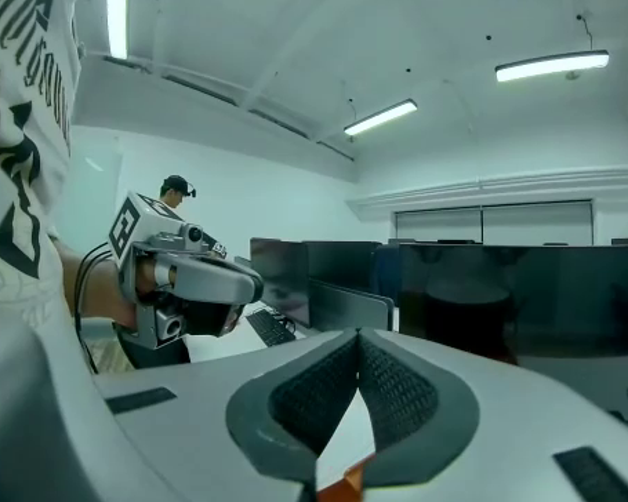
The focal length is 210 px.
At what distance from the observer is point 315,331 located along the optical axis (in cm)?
107.3

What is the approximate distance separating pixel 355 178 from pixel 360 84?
238.1 centimetres

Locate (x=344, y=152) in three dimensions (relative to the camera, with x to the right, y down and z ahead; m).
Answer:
(0.659, -2.323, 4.550)

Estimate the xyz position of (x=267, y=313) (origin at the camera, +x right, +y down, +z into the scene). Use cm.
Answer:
(-28.4, 37.4, 125.8)

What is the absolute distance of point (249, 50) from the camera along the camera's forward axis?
204.5 centimetres

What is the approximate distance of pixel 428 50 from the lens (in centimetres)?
155.8

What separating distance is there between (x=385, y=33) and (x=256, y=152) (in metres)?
2.663

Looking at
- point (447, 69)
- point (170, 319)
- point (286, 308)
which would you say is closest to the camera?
point (170, 319)

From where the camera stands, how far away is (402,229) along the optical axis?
405.3cm

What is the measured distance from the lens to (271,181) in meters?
3.556

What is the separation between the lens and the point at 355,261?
1.047 meters

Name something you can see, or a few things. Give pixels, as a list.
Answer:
- orange container (344, 498)

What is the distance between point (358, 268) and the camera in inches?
40.72

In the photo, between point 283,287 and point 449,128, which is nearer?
point 283,287

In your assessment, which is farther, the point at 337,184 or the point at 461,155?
the point at 337,184

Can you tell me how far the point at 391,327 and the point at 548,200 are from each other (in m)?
3.546

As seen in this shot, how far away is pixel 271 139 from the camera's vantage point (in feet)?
11.658

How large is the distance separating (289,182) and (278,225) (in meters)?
0.831
